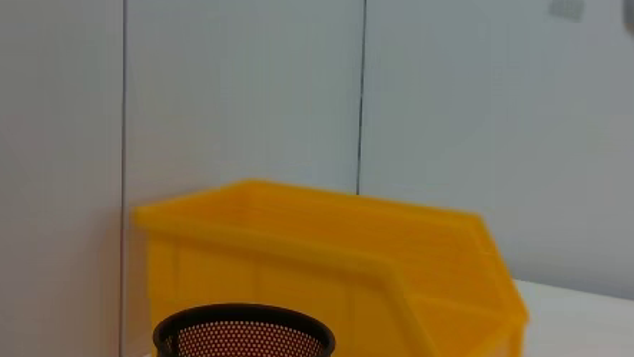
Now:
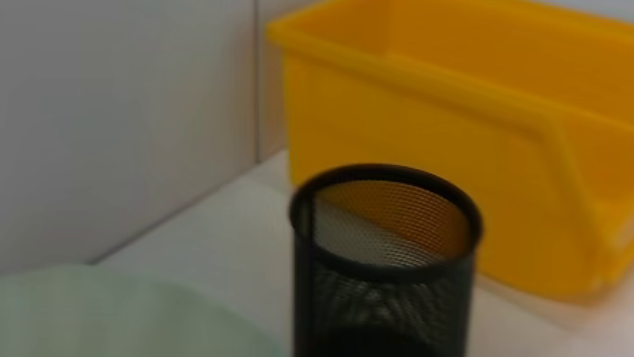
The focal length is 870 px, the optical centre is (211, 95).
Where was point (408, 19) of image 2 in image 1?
[264, 222]
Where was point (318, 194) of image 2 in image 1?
[183, 332]
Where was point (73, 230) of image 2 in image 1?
out of view
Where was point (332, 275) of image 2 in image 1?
out of view
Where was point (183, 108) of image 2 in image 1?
[50, 289]
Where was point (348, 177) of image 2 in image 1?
[210, 317]
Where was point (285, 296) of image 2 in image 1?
out of view
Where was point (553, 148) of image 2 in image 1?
[394, 294]
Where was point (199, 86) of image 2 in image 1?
[67, 269]
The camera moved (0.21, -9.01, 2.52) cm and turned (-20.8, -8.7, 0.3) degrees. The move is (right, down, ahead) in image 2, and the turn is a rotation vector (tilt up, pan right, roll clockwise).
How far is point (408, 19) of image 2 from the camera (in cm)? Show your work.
Same point in image 1: (264, 222)
Lens distortion: small
Corrected for the turn = (264, 222) rotated by (20.8, 8.7, -0.3) degrees = (402, -100)
Disparity in y = -100 - 19 = -119 px
Pixels from centre = -100 - 95 = -195 px
Depth = (focal length × move down - pixels from centre × move ahead) / disparity = (870 × (-9.01) - (-195) × 2.52) / (-119) = (-7838.7 - (-491.4)) / (-119) = -7347.3 / (-119) = 61.7 cm
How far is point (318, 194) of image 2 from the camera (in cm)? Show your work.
Same point in image 1: (183, 332)
Lens distortion: small
Corrected for the turn = (183, 332) rotated by (20.8, 8.7, -0.3) degrees = (316, 10)
Disparity in y = 10 - 194 = -184 px
Pixels from centre = 10 - 95 = -85 px
Depth = (focal length × move down - pixels from centre × move ahead) / disparity = (870 × (-9.01) - (-85) × 2.52) / (-184) = (-7838.7 - (-214.2)) / (-184) = -7624.5 / (-184) = 41.4 cm
